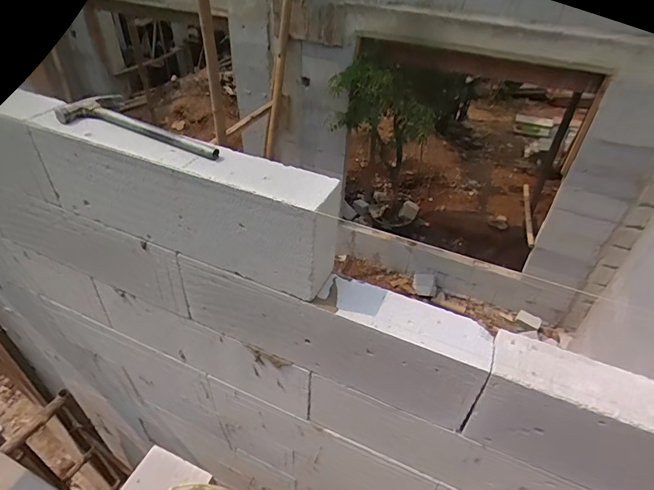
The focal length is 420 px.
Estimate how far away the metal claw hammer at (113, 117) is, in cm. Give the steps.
Edges: (54, 110), (219, 150)
Physical size across the line of sight ≈ 32.0 cm
Size in the image = √((219 - 54)² + (150 - 110)²) = 170 px
Depth = focal length × physical size / size in the image = 420 × 32.0 / 170 = 79.1 cm
